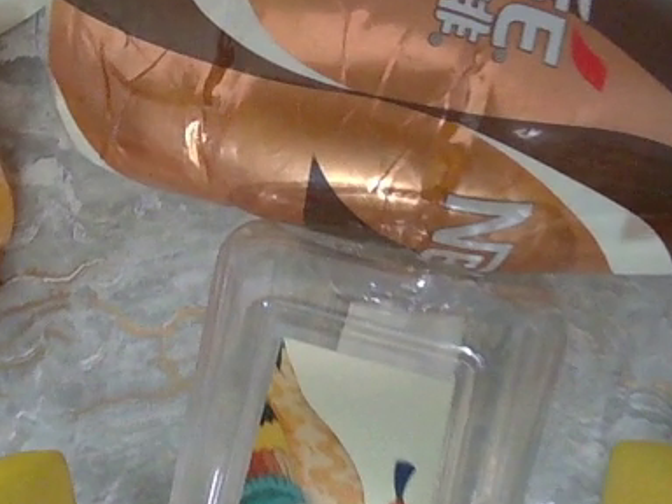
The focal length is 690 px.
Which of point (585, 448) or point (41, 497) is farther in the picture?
point (585, 448)

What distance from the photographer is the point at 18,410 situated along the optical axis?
17.9 centimetres

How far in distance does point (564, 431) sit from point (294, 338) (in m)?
0.081

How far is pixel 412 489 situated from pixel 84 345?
107 millimetres

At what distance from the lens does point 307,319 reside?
0.331 feet

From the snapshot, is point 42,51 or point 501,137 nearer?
point 501,137

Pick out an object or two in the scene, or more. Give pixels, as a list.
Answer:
- clear bottle [373, 380]

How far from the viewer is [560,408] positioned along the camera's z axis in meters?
0.152

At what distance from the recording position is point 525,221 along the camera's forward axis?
0.100 metres

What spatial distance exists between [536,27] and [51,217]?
129mm

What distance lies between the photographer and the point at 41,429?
178 mm

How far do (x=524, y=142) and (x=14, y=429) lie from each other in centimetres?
15.2

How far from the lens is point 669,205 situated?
9.9cm

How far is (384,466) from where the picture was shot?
97mm

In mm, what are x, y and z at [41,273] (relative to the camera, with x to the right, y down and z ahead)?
(-75, 6, 173)

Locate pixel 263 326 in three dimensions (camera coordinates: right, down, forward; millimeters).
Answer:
(-11, 11, 103)

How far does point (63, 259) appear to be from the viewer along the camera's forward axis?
17.2 cm
